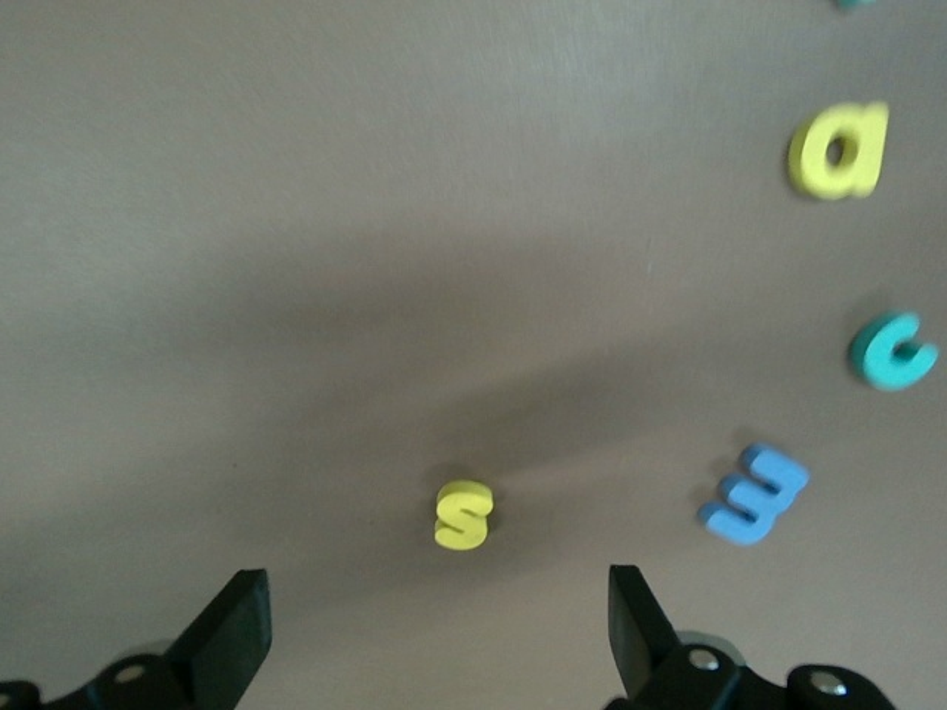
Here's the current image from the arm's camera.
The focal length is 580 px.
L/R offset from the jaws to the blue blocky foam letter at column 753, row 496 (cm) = 11.1 to the right
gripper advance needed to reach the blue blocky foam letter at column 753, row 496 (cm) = 4.6
